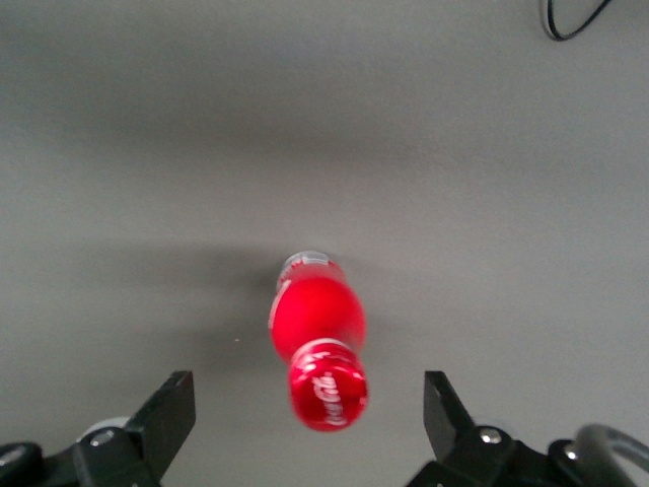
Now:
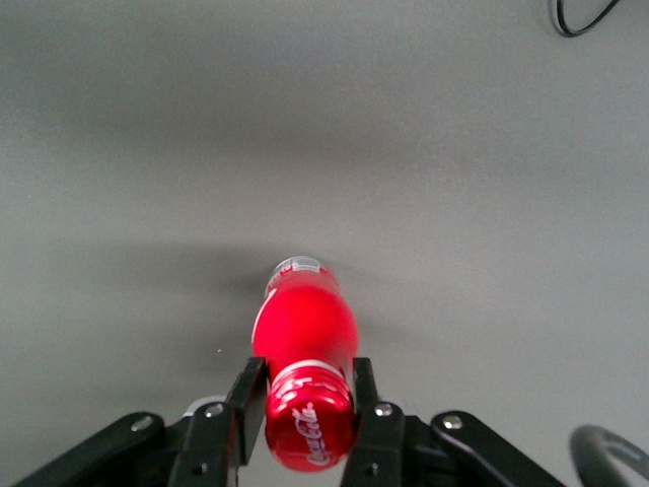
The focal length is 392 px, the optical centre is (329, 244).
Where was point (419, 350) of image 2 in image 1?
[423, 339]
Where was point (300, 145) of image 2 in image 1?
[309, 146]
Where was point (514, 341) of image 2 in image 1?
[513, 328]
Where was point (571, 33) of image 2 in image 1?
[561, 38]
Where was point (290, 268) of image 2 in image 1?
[300, 261]
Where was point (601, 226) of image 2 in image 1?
[592, 218]
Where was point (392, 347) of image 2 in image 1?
[398, 336]
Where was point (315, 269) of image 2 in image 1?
[324, 262]
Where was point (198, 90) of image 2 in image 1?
[211, 96]
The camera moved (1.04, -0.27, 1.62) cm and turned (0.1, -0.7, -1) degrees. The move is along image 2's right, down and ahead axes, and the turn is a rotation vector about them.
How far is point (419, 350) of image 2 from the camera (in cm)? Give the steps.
In image 1: (423, 339)
Lens distortion: small
With the camera's turn undone = (423, 339) rotated by (-0.1, 0.7, 1) degrees = (426, 342)
Shift in y = 342 - 350 = -8 px, too small to triangulate
Estimated depth ~ 30.6 cm
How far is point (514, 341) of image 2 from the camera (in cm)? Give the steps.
In image 1: (513, 328)
Lens distortion: small
With the camera's turn undone = (513, 328) rotated by (-0.1, 0.7, 1) degrees = (517, 332)
Shift in y = 332 - 341 = -9 px, too small to triangulate
Estimated depth ~ 31.3 cm
